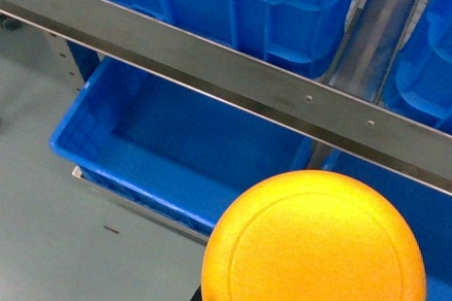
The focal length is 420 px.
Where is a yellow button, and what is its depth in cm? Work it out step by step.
Location: (313, 283)
Edge pixels: (201, 285), (425, 285)
Size in pixels = 425 − 201 = 224 px
Actual size ≈ 3.7 cm
Depth = focal length × actual size / size in pixels = 420 × 3.7 / 224 = 6.9 cm
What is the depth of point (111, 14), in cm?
37.0
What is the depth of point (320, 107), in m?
0.363
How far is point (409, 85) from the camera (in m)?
0.310
